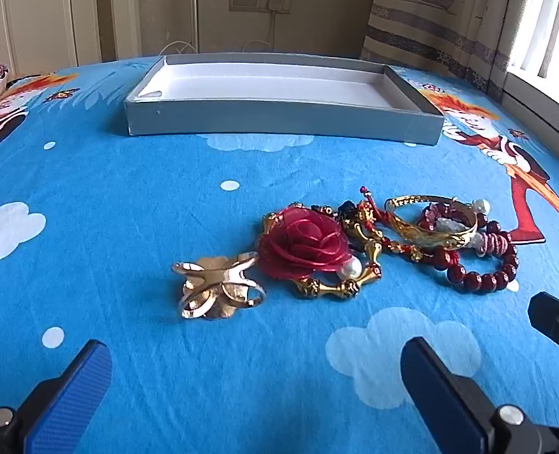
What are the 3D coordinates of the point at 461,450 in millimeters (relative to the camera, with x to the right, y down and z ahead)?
(46, 54, 65)

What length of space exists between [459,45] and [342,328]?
0.71m

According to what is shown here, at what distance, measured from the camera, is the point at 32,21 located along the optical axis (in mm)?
722

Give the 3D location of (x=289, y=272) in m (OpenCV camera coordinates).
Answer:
(0.005, 0.022, 0.168)

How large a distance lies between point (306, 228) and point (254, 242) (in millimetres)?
40

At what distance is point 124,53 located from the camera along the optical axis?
847mm

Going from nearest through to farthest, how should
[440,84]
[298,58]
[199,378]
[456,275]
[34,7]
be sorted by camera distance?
[199,378] < [456,275] < [298,58] < [440,84] < [34,7]

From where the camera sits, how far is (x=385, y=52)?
71.4cm

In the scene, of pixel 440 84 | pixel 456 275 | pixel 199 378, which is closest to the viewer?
pixel 199 378

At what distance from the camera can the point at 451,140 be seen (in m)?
0.34

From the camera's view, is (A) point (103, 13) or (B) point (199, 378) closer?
(B) point (199, 378)

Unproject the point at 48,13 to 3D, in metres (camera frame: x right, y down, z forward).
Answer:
(-0.664, -0.652, 0.722)

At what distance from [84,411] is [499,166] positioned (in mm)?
389

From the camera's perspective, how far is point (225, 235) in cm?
20.3

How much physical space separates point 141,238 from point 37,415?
5.68 inches

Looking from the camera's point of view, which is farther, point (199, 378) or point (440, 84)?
point (440, 84)

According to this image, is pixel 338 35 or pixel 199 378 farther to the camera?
pixel 338 35

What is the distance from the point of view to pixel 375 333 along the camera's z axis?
0.16 meters

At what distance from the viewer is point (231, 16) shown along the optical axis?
2.910 feet

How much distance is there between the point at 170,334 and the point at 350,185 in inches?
6.45

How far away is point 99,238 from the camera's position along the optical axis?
0.19m

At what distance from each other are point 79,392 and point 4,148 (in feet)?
1.08

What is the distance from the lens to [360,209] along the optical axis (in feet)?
0.69
